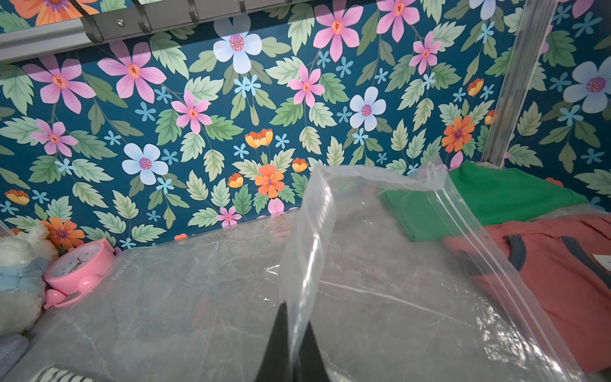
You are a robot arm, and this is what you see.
closer one? the surface at column 436, row 74 / the surface at column 58, row 86
Reply in plain English.
Answer:
The surface at column 58, row 86 is nearer.
At what distance from the camera does the surface at column 136, row 162 appear? Reply in plain English.
Answer:
Approximately 443 millimeters.
Figure out whether the surface at column 50, row 343 or the surface at column 60, row 161 is nearer the camera. Reply in plain English.
Answer:
The surface at column 50, row 343.
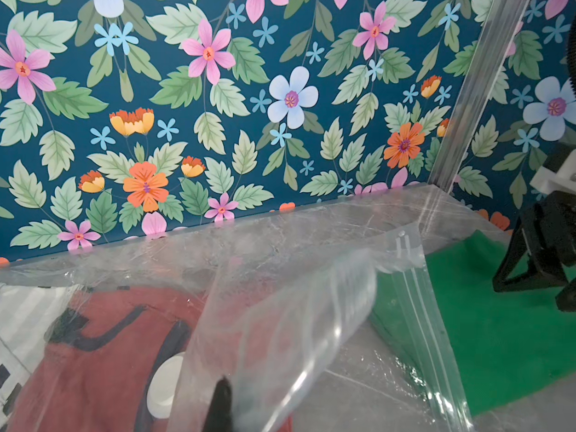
closer one? the surface at column 175, row 95 / the surface at column 285, row 239
Reply in plain English.
Answer:
The surface at column 175, row 95 is nearer.
At what distance from the camera does the surface at column 524, row 58 appear? Reply in plain English.
Answer:
Approximately 537 millimeters.
Figure out whether the surface at column 514, row 235 or the surface at column 118, row 296 is nearer the camera. Reply in plain English.
Answer:
The surface at column 514, row 235.
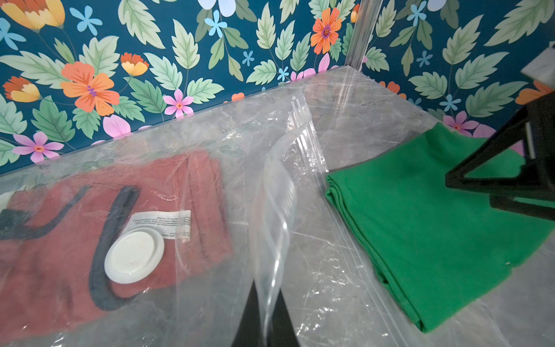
closer one? the surface at column 200, row 17 / the surface at column 255, row 335
Reply in plain English.
Answer:
The surface at column 255, row 335 is nearer.
At what distance from the camera does the surface at column 475, row 163 appear? Reply in plain English.
Answer:
Approximately 155 millimeters.
Figure out whether the surface at column 326, row 63 or the surface at column 47, row 231 is nearer the camera. Reply in plain English.
Answer:
The surface at column 47, row 231.
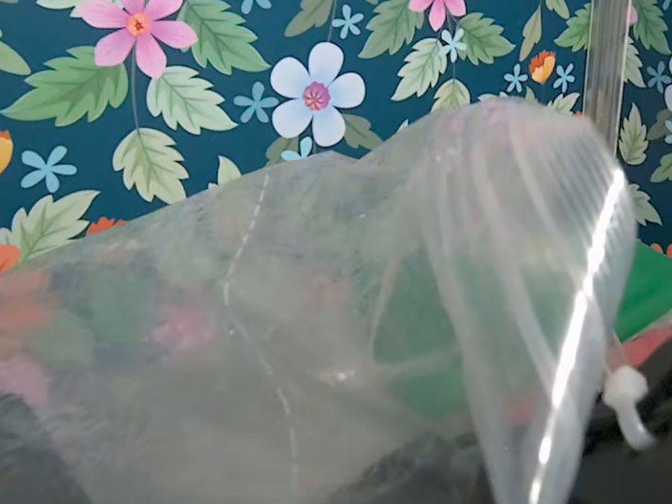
closer one? the surface at column 16, row 12 / the surface at column 453, row 72
Reply in plain English.
Answer:
The surface at column 16, row 12 is nearer.
At what distance from the camera does the surface at column 197, row 88 appear? Reply in plain English.
Answer:
Approximately 531 millimeters.
